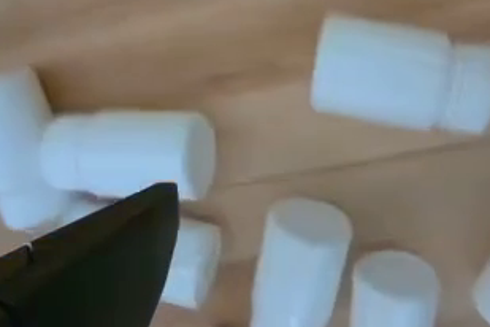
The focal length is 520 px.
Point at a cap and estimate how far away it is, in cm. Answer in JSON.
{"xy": [308, 229], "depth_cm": 22.6}
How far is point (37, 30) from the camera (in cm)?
25.0
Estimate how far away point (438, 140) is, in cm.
23.9
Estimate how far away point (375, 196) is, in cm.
25.2
